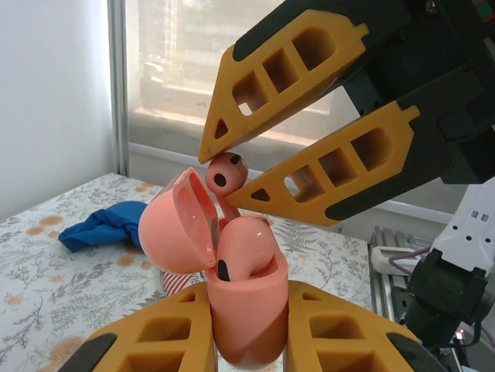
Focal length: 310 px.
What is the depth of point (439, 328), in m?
0.41
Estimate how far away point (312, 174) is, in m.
0.10
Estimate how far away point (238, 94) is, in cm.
10.3
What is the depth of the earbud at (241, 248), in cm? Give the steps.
Actual size ≈ 1.5 cm
Endpoints: (217, 248), (275, 248)
Size in the image = 275 - 217 = 58 px
Distance from the camera = focal length · actual size / size in the image = 310 · 1.5 / 58 = 8.0 cm
